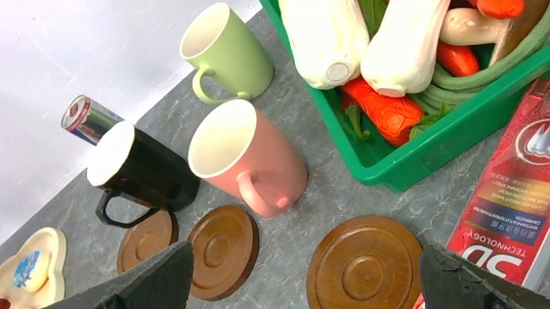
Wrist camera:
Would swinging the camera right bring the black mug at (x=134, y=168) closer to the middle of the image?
no

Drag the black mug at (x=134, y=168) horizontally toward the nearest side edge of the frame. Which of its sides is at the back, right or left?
right

